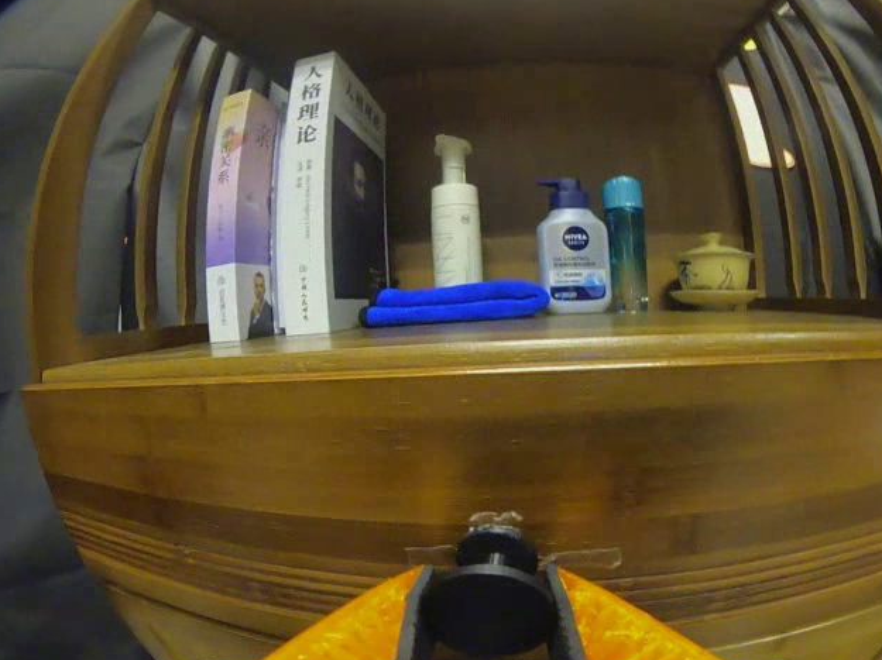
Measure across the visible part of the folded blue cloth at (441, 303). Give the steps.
Physical size ≈ 13.9 cm
Edge pixels: (364, 309), (548, 297)
Size in the image = sqrt((548 - 364)^2 + (309 - 297)^2) = 184 px
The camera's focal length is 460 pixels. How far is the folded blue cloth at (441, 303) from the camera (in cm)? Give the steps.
Depth = focal length * physical size / size in the image = 460 * 13.9 / 184 = 34.8 cm
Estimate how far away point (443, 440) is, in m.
0.146
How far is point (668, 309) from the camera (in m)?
0.486
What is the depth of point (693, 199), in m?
0.458
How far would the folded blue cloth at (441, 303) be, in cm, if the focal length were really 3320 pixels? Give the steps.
Depth = focal length * physical size / size in the image = 3320 * 13.9 / 184 = 250.8 cm
